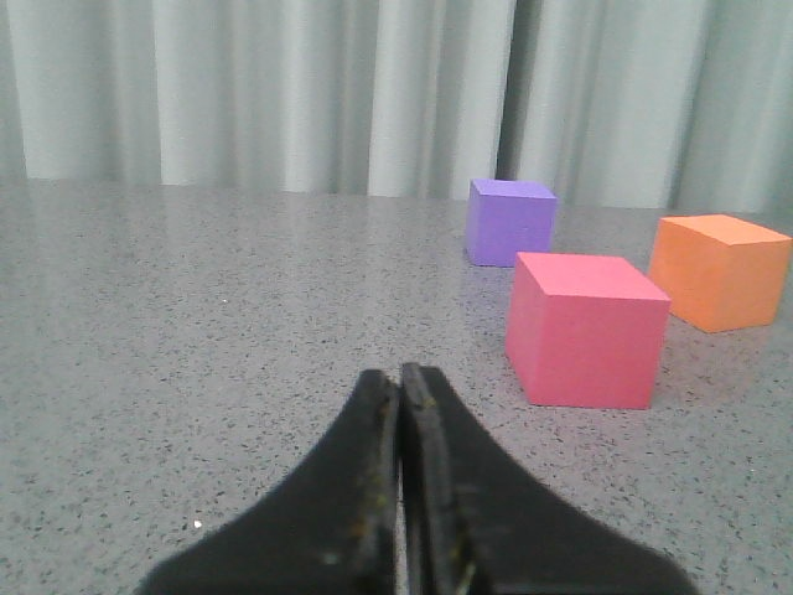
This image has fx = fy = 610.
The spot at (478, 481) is 11.5 centimeters above the table.
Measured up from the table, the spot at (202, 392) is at 0.0 centimeters.
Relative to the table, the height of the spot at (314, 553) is 11.9 centimeters.
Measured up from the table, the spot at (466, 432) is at 11.1 centimeters.
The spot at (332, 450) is 11.0 centimeters above the table.
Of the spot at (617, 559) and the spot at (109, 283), the spot at (109, 283) is lower.
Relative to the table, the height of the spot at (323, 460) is 11.1 centimeters.
